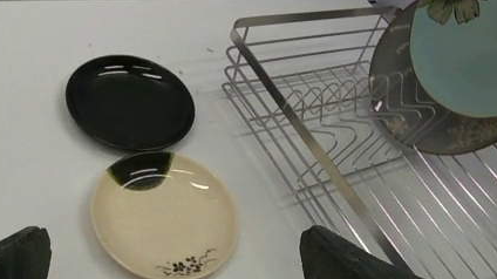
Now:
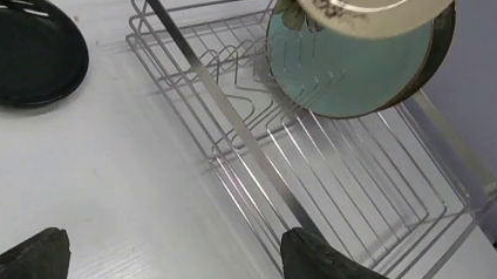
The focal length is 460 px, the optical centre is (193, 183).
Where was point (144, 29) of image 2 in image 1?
[239, 78]
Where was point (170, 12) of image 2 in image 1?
[263, 62]
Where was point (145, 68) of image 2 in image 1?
[239, 111]
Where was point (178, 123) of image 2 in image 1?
[267, 160]
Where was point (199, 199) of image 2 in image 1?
[284, 229]
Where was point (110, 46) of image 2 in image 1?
[208, 94]
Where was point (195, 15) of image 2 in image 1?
[287, 68]
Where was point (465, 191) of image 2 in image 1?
out of view
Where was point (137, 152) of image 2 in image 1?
[227, 184]
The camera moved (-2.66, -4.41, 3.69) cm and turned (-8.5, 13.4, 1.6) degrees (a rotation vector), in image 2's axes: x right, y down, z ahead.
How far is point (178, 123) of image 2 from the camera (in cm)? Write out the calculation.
Same point in image 1: (267, 160)
Lens distortion: small
Without the rotation = (267, 160) rotated by (8.5, -13.4, -1.6) degrees = (157, 90)
Disparity in y = 90 - 123 = -33 px
Pixels from centre = 90 - 183 = -93 px
Depth = (focal length × move down - pixels from centre × move ahead) / disparity = (460 × (-4.41) - (-93) × 3.69) / (-33) = (-2028.6 - (-343.17)) / (-33) = -1685.43 / (-33) = 51.1 cm
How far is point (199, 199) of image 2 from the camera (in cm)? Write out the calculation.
Same point in image 1: (284, 229)
Lens distortion: small
Without the rotation = (284, 229) rotated by (8.5, -13.4, -1.6) degrees = (175, 159)
Disparity in y = 159 - 199 = -40 px
Pixels from centre = 159 - 183 = -24 px
Depth = (focal length × move down - pixels from centre × move ahead) / disparity = (460 × (-4.41) - (-24) × 3.69) / (-40) = (-2028.6 - (-88.56)) / (-40) = -1940.04 / (-40) = 48.5 cm
